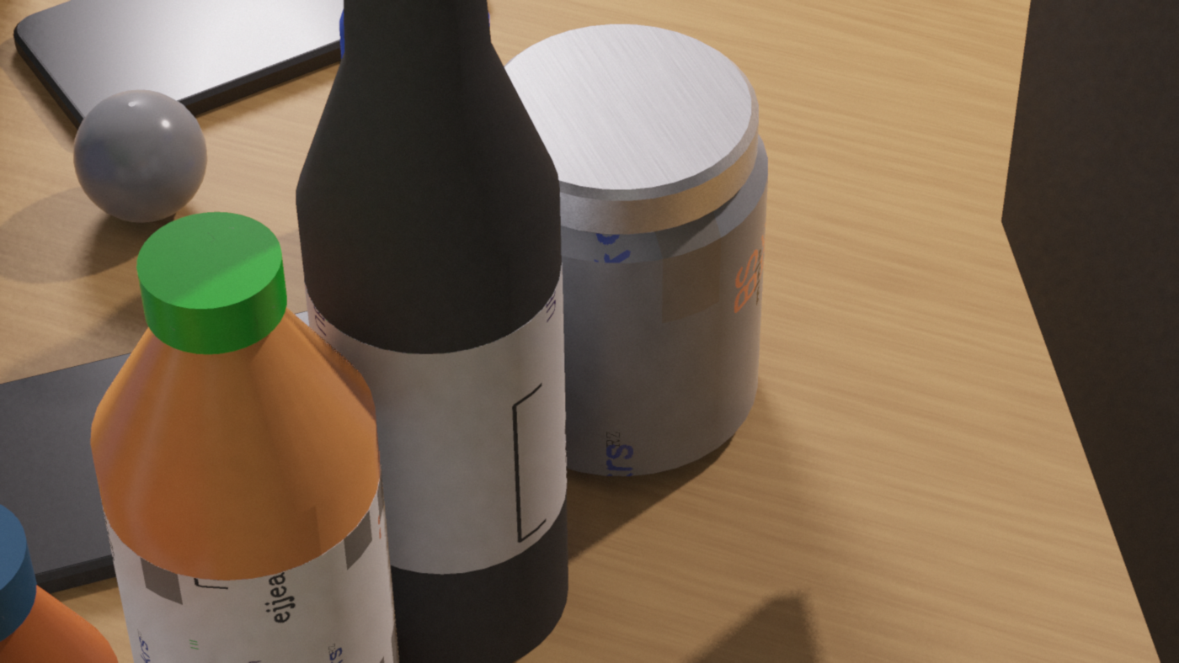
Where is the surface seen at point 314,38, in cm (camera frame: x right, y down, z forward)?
(-8.9, -9.5, 84.9)

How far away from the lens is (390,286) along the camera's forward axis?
57.7cm

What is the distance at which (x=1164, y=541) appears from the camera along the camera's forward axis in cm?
55.8

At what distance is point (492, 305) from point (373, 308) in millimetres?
26

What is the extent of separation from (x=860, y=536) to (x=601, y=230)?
117 millimetres

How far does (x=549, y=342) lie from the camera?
2.005 ft

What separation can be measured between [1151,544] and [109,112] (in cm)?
35.3

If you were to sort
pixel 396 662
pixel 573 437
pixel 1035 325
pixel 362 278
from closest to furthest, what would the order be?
pixel 362 278
pixel 396 662
pixel 573 437
pixel 1035 325

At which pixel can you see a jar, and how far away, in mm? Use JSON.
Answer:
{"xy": [652, 240], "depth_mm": 658}

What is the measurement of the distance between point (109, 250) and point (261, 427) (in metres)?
0.252

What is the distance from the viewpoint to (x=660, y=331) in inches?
26.60

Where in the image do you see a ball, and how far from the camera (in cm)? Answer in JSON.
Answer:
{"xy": [140, 156], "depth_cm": 76.9}

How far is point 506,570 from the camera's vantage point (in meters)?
0.648

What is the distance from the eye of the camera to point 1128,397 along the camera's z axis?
575 mm

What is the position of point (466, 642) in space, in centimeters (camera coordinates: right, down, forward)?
(-3.1, 7.8, 66.1)

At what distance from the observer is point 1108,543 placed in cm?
70.0

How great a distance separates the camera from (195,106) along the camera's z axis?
0.830 metres

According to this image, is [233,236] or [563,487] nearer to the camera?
[233,236]

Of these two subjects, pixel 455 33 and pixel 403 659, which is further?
pixel 403 659
